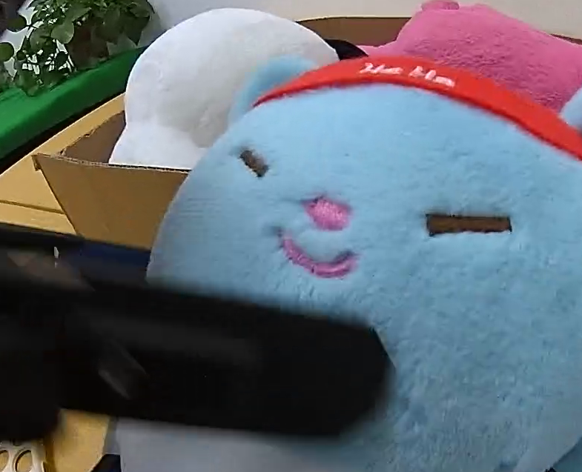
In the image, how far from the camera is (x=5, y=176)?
577mm

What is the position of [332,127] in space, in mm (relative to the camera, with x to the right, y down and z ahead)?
(8, -21, 84)

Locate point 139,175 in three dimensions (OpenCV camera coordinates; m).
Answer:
(-0.072, -0.031, 0.209)

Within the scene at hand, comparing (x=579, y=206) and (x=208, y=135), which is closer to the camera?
(x=579, y=206)

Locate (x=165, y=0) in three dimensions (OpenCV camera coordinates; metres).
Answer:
(-0.362, -0.696, 1.164)

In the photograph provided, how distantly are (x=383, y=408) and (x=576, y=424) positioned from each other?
4.0 cm

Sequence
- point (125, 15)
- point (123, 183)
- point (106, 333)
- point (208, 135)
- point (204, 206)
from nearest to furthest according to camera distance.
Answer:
point (106, 333), point (204, 206), point (123, 183), point (208, 135), point (125, 15)

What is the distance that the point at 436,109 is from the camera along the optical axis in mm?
80

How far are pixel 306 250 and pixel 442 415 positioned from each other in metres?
0.04

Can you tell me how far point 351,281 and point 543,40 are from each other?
26.4 cm

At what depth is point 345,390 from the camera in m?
0.07

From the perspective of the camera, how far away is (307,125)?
86 mm

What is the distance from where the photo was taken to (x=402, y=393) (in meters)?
0.07

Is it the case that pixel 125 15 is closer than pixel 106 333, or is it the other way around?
pixel 106 333

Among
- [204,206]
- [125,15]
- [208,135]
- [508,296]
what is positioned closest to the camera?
[508,296]

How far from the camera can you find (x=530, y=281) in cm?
7.1

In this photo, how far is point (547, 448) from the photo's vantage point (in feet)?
0.23

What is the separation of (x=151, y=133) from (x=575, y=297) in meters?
0.25

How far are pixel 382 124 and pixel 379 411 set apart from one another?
0.05 meters

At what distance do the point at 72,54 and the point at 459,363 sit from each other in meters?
1.40

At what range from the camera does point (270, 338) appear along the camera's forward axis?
6.1cm

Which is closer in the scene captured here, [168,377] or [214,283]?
[168,377]

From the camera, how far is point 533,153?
0.247ft
